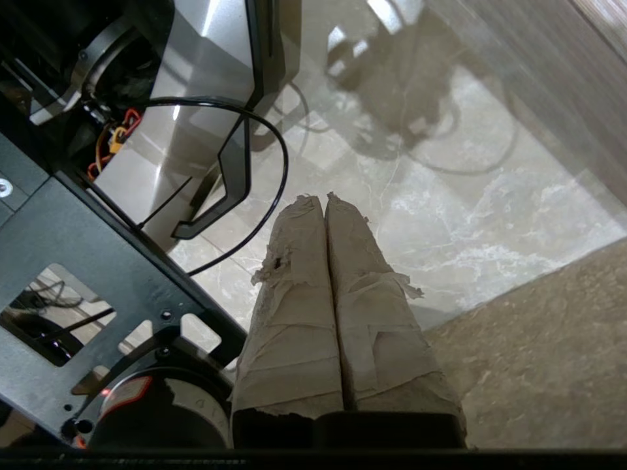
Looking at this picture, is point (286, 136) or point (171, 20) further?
point (286, 136)

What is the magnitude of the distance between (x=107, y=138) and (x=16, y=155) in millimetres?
241

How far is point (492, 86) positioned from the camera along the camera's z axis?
0.50 m

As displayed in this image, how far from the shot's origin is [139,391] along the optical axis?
0.24 m

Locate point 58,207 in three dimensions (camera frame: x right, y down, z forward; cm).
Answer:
(-15.9, -1.7, 25.2)

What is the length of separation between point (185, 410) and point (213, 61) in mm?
278

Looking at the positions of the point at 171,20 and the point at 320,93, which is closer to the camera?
the point at 171,20

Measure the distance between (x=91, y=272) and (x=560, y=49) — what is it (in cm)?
49.4

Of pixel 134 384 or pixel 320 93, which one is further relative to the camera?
pixel 320 93

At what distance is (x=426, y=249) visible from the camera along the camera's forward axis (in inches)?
26.58

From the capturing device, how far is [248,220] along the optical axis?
77.7 centimetres

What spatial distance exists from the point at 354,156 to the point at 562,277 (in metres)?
0.35

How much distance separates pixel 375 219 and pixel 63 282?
492 millimetres

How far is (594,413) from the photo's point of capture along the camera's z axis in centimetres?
49.3

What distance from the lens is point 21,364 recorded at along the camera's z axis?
0.890ft

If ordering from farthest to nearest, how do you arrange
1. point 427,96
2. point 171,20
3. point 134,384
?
point 427,96 → point 171,20 → point 134,384

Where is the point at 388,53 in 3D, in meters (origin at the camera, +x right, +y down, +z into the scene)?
(0.089, -0.220, 0.513)

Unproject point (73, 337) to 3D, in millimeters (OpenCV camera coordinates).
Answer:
(-164, 70, 276)

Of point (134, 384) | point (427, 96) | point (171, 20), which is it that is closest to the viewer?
point (134, 384)

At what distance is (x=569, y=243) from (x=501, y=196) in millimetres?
120

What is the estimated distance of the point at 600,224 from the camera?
56.7 cm

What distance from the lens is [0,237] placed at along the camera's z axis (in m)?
0.25

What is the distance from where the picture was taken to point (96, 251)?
263 mm
